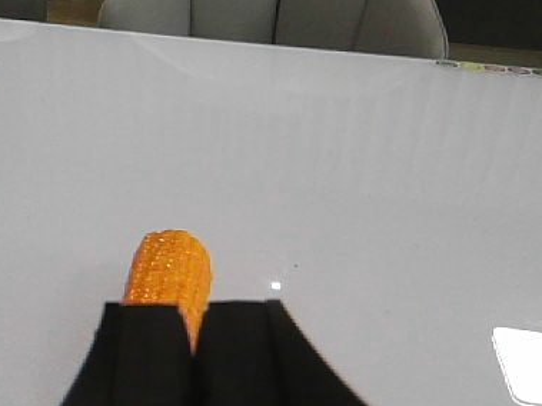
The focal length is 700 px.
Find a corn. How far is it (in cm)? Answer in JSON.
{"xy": [169, 270], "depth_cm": 36.8}
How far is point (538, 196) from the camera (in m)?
0.560
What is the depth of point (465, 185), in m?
0.570
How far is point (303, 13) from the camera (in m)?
1.031
